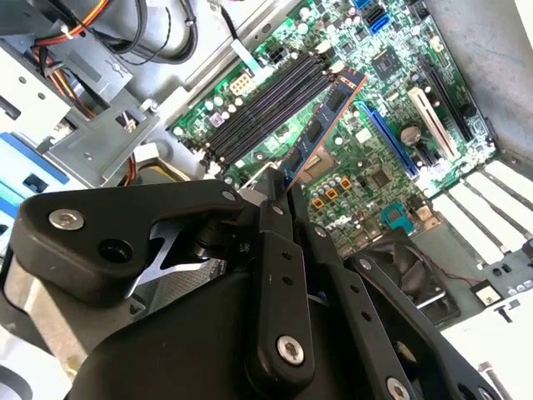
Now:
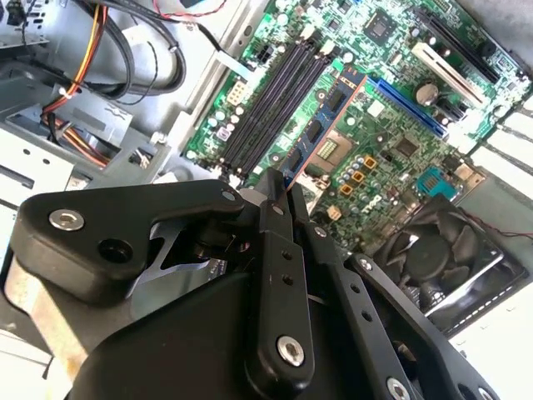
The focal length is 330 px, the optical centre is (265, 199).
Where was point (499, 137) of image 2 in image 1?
[459, 189]
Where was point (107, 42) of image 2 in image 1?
out of view
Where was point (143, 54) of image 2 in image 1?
[157, 18]
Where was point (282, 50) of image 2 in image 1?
[295, 56]
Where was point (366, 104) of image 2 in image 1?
[356, 129]
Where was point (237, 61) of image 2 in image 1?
[250, 54]
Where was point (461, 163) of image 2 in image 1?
[424, 205]
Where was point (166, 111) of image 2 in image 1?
[164, 81]
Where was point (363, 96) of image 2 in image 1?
[355, 121]
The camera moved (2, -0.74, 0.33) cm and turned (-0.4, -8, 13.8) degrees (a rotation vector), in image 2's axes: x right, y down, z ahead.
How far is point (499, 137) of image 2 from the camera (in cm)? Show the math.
Match in image 1: (459, 189)
Lens distortion: small
Without the rotation = (459, 189) rotated by (0.4, 8, -13.8) degrees = (517, 129)
Parallax in x = 517 - 499 = 18 px
Pixels from centre = 517 - 265 = 252 px
Depth = (focal length × move right - pixels from centre × move ahead) / parallax = (330 × 2 - 252 × 0.33) / 18 = (660 - 83.16) / 18 = 576.84 / 18 = 32.0 cm
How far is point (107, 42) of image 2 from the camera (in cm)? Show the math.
Match in image 1: out of view, so can't triangulate
Depth ≈ 28.4 cm
